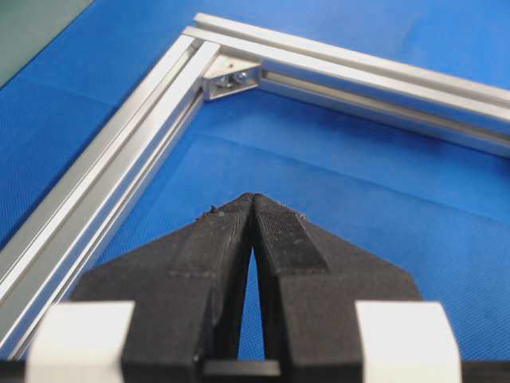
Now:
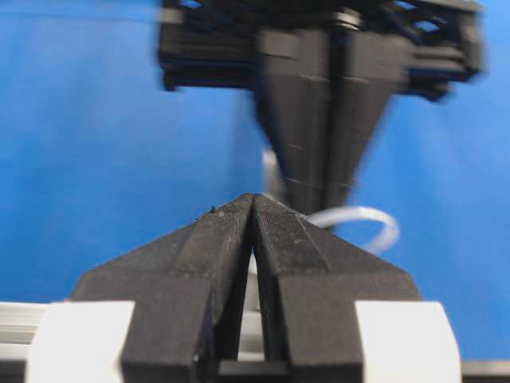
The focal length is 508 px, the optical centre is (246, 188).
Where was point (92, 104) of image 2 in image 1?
hidden
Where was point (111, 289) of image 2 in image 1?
on the gripper
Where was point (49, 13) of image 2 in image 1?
[293, 155]
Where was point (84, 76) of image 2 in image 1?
hidden
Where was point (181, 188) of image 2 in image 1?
out of view
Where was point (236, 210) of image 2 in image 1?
on the gripper
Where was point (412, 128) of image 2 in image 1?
out of view
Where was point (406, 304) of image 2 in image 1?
on the gripper
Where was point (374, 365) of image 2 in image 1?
on the gripper
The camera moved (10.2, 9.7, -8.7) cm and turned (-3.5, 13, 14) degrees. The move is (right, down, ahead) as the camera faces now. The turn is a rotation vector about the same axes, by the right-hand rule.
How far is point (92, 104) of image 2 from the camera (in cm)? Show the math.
Match in image 1: hidden, so can't triangulate
Estimated depth ~ 32.2 cm
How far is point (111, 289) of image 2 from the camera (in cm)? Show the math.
Match in image 1: it moves with the camera, so can't triangulate
Estimated depth ~ 7.3 cm
